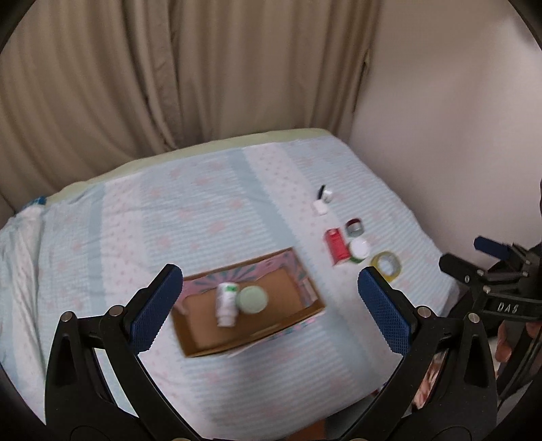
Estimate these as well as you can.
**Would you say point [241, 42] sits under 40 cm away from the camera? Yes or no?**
no

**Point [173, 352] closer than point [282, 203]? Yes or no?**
yes

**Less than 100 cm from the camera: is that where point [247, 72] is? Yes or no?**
yes

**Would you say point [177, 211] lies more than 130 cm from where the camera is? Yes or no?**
no

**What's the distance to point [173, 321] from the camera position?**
35.5 cm

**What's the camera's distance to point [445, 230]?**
68.3 cm

